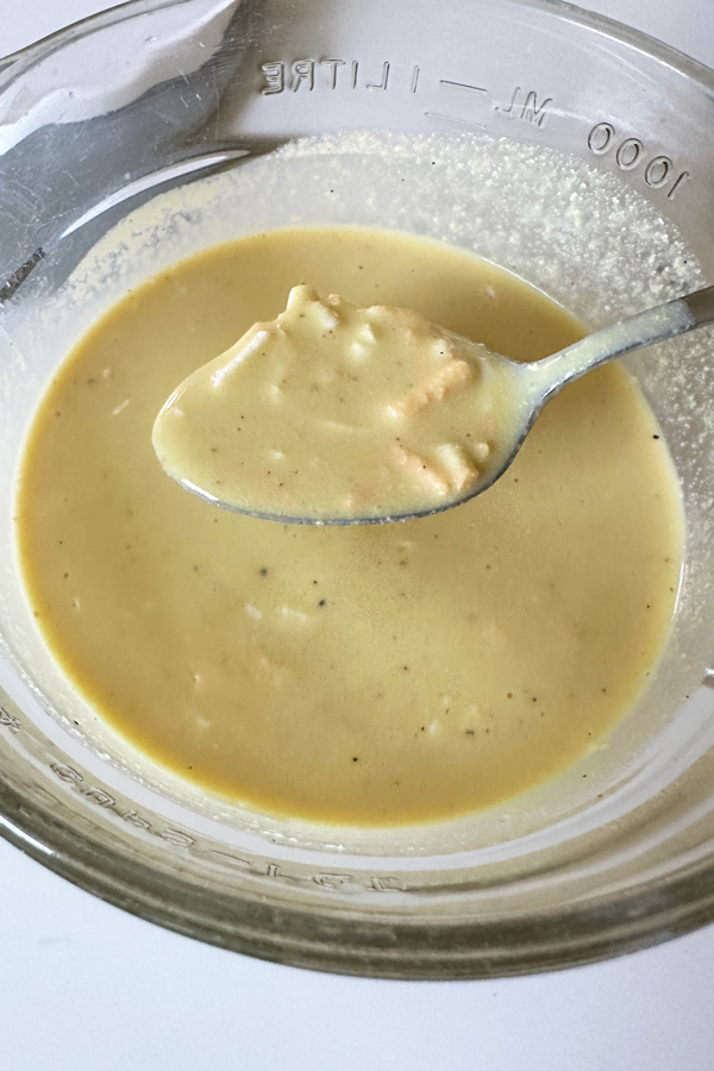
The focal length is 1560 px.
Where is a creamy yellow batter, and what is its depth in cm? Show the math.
Position in the image: (345, 605)
Edges: (22, 490), (664, 628)
Size in pixels = sqrt((664 - 22)**2 + (628 - 490)**2) = 657 px
Real size ~ 13.0 cm
Distance from the camera = focal length * real size / size in pixels = 1560 * 13.0 / 657 = 30.9 cm
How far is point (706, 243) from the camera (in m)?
0.329
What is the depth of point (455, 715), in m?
0.298
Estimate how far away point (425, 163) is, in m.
0.344
